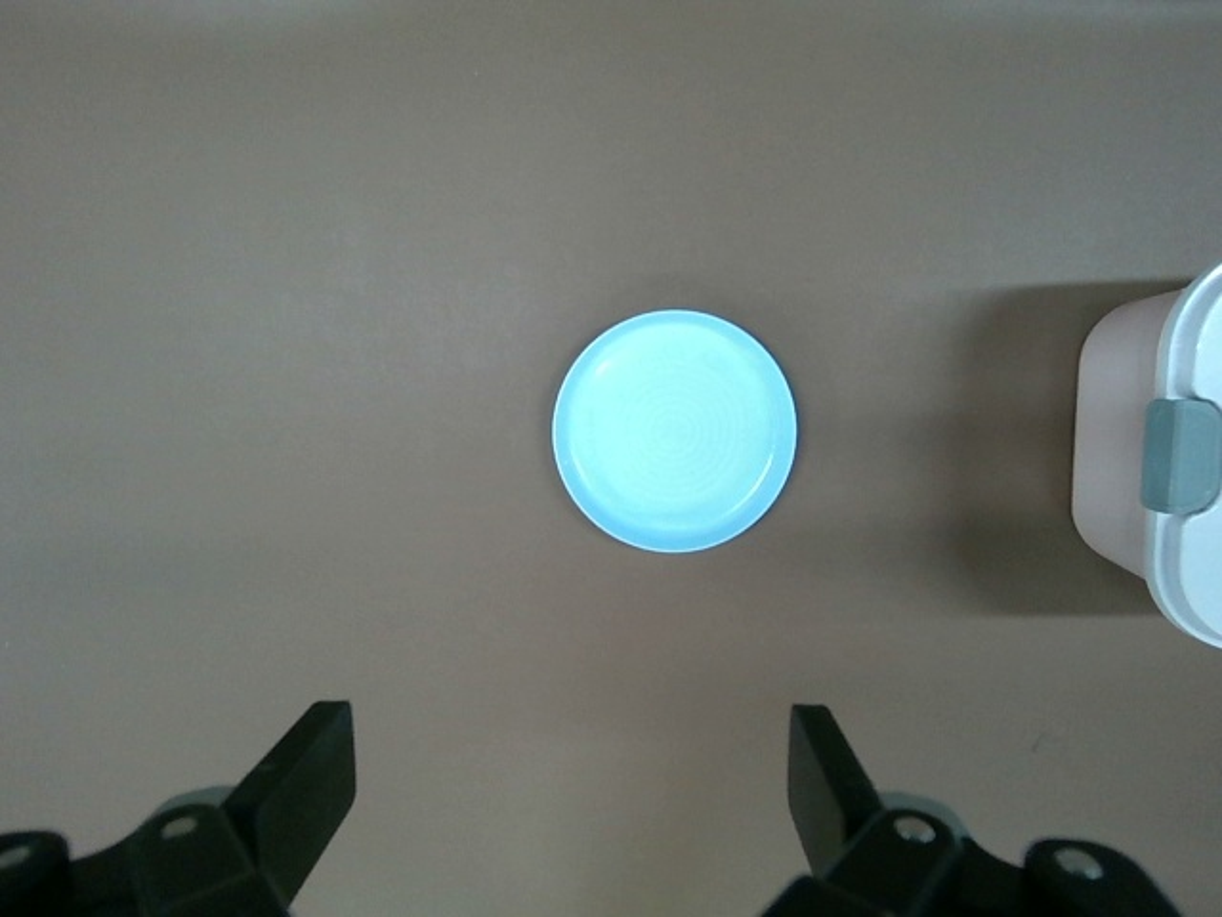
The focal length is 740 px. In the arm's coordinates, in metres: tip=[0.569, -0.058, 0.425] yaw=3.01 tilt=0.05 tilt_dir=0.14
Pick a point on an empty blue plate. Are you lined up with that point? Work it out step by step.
Empty blue plate: at (674, 430)
Spot straight below the gripper: (633, 489)
Error right in the image: about 0.033 m
Error up in the image: about 0.047 m
Image right, in the arm's axes = (cos(yaw), sin(yaw)) = (cos(3.01), sin(3.01)) = (-0.991, 0.131)
Image up, in the arm's axes = (-sin(yaw), cos(yaw)) = (-0.131, -0.991)
Move = error right * image right + error up * image up = 0.033 * (-0.991, 0.131) + 0.047 * (-0.131, -0.991) = (-0.039, -0.042) m
Goal = tip + move = (0.569, -0.058) + (-0.039, -0.042) = (0.530, -0.100) m
Length of the move = sqrt((-0.039)^2 + (-0.042)^2) = 0.057 m
Lined up (within 0.02 m)? 0.057 >= 0.02, so no
